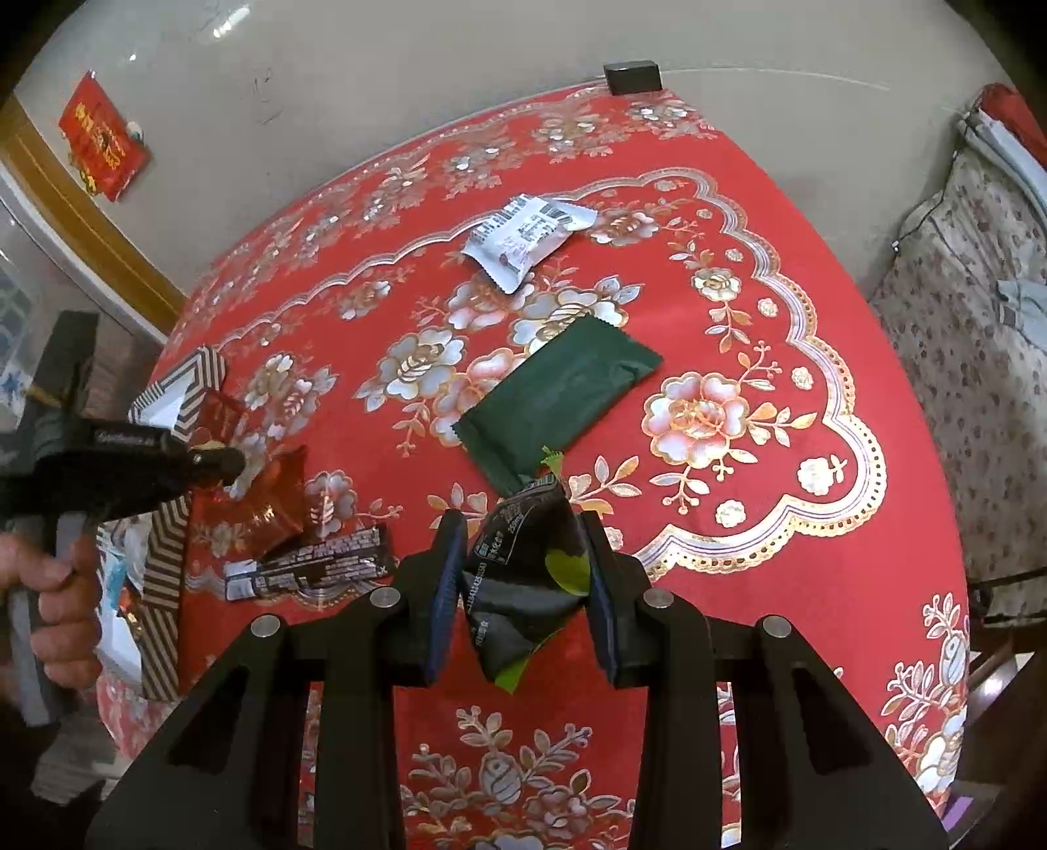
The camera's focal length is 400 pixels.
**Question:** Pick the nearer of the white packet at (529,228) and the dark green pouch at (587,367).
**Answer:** The dark green pouch is closer.

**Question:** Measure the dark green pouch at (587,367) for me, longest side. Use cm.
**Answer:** Estimated 9.4 centimetres.

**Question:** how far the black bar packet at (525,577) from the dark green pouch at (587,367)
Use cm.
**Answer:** About 11.4 centimetres apart.

